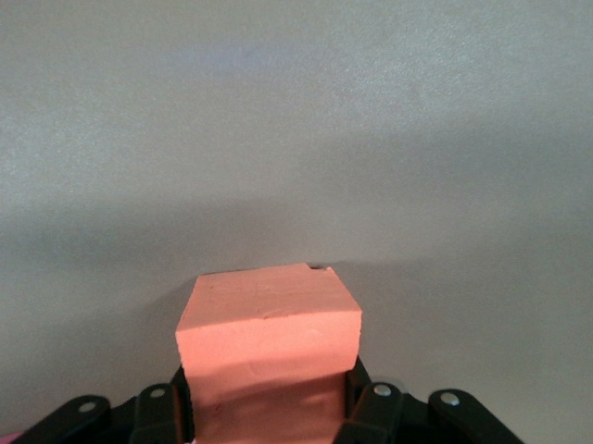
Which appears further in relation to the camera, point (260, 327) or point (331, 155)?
point (331, 155)

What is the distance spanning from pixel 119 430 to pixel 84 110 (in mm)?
125

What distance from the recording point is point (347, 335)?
0.121 metres

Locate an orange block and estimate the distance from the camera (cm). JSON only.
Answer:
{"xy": [270, 355], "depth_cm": 11.9}

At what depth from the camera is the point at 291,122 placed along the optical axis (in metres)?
0.160

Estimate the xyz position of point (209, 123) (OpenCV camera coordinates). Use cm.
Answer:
(-3.9, -4.4, 15.7)

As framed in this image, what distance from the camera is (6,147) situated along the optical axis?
0.152 m

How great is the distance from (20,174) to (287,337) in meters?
0.135

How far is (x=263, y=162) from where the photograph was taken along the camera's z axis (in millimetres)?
162

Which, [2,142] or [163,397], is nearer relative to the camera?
[163,397]

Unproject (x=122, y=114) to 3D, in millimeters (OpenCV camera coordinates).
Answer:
(-76, -47, 153)

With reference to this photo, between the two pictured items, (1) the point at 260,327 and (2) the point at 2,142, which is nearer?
(1) the point at 260,327

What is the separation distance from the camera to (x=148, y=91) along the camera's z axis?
0.501ft

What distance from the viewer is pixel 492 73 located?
164 millimetres

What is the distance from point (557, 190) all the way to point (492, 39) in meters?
0.080

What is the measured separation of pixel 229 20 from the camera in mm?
150

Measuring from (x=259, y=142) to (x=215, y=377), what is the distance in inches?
3.83

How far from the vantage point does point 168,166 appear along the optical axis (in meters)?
0.158
